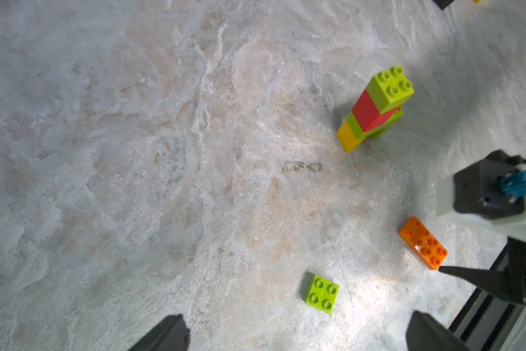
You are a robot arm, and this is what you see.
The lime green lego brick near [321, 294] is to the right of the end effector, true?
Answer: Yes
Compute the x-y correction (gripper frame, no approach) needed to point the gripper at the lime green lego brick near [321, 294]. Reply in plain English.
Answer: To center the lime green lego brick near [321, 294] on the tool axis, the gripper moves 3.1 centimeters to the right and 13.8 centimeters down.
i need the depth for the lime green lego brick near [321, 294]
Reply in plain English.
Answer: The scene depth at the lime green lego brick near [321, 294] is 27.7 centimeters.
